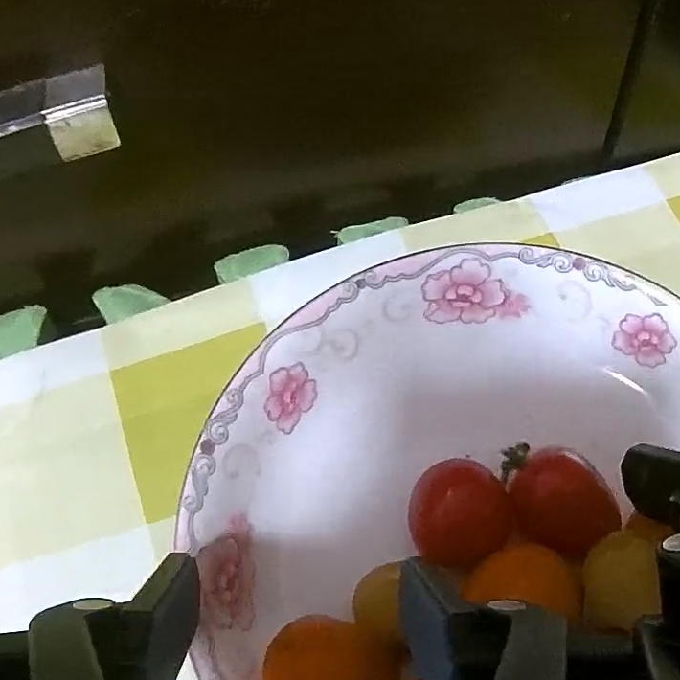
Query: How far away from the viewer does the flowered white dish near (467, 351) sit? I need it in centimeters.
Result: 21.8 centimeters.
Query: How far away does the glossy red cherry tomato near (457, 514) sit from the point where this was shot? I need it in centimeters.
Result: 18.0 centimeters.
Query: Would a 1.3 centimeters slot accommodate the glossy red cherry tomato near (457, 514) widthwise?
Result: No.
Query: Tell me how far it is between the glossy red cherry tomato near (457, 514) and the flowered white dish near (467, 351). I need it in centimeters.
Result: 6.0 centimeters.
